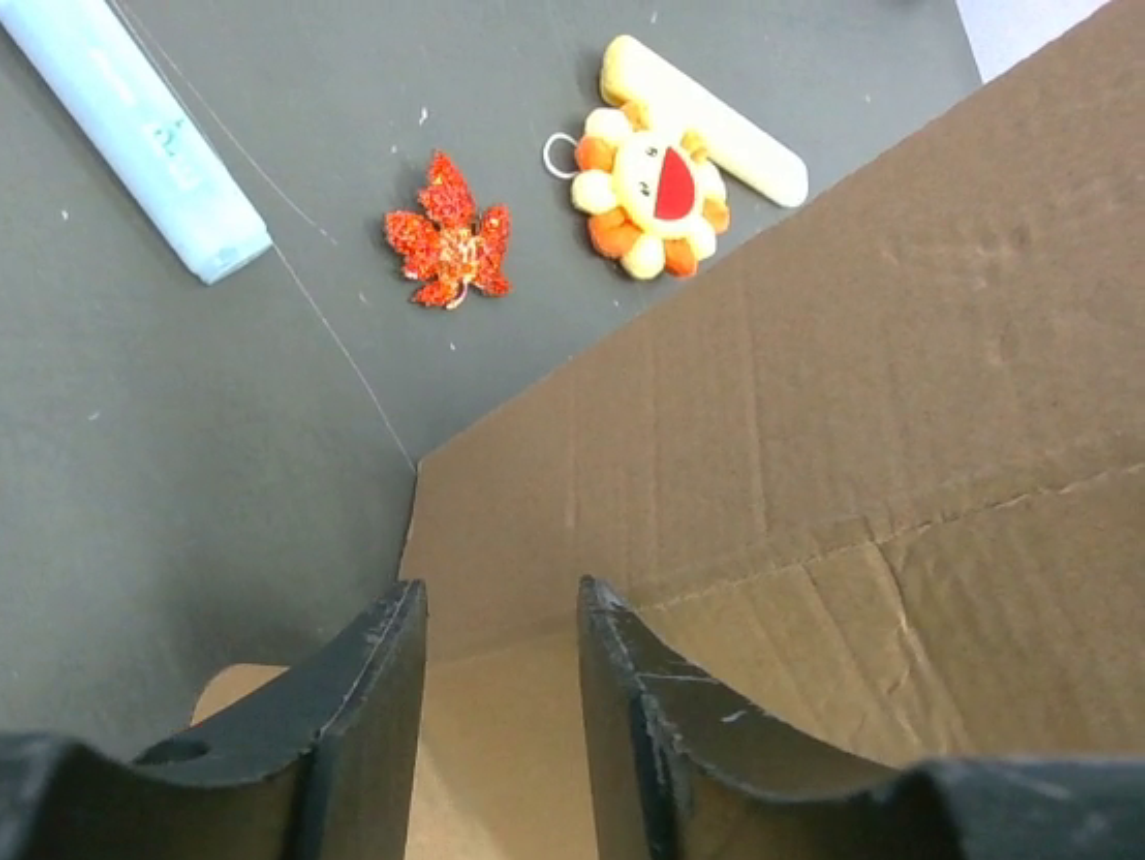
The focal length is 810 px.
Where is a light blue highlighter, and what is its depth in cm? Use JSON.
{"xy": [81, 50], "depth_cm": 18.3}
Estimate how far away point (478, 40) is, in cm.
27.6
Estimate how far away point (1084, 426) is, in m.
0.092
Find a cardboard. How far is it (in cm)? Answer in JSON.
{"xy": [852, 466], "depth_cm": 11.5}
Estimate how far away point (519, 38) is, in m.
0.288
